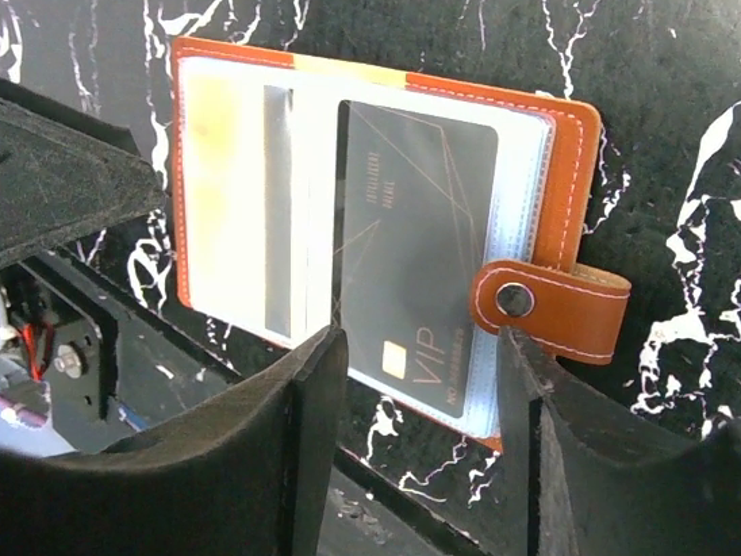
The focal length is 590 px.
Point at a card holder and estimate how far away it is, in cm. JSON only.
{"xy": [449, 161], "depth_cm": 15.4}
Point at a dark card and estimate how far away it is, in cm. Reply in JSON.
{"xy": [413, 158], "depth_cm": 16.0}
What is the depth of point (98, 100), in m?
0.246
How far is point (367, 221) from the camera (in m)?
0.175
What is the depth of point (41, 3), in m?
0.248
